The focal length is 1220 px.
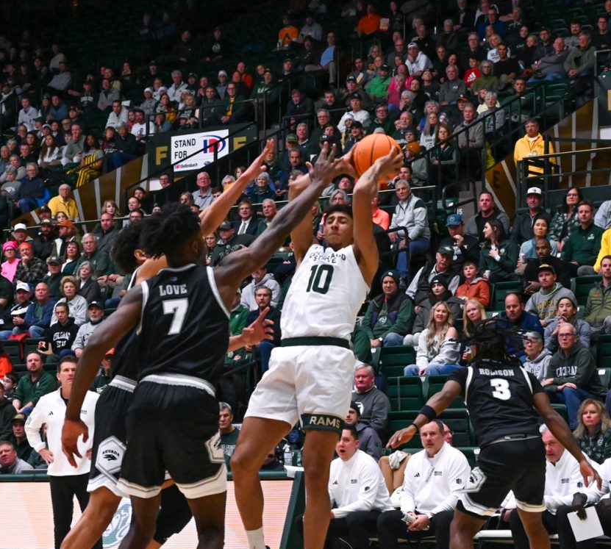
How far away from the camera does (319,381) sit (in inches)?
255

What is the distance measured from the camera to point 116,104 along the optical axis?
79.1 ft

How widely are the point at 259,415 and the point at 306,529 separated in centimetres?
66

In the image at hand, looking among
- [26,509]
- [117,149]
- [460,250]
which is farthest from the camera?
[117,149]

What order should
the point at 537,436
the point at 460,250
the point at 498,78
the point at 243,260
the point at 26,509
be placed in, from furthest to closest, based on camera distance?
the point at 498,78, the point at 460,250, the point at 26,509, the point at 537,436, the point at 243,260

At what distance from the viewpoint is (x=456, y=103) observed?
18.0 m

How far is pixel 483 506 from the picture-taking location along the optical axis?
7.50 meters

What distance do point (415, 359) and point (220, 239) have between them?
4.29 m

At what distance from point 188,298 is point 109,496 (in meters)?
1.16

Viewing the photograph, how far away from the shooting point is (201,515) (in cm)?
563

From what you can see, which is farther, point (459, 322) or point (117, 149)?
point (117, 149)

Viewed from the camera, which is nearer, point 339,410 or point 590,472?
point 339,410

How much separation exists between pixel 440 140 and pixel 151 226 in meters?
11.7

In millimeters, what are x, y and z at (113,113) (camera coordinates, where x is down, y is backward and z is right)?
(-3166, -24104, -3776)

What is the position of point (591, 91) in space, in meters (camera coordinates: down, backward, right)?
(-2.59, -17.34, 4.06)

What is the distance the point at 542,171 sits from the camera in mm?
16890

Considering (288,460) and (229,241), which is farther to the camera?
(229,241)

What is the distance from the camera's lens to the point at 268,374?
21.6 feet

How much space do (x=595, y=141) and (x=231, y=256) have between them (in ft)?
36.0

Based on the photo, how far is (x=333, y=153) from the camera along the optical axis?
6896mm

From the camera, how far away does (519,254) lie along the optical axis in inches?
565

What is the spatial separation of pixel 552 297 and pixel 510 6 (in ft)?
33.2

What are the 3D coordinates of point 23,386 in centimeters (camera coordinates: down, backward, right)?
(142, -1532, -354)
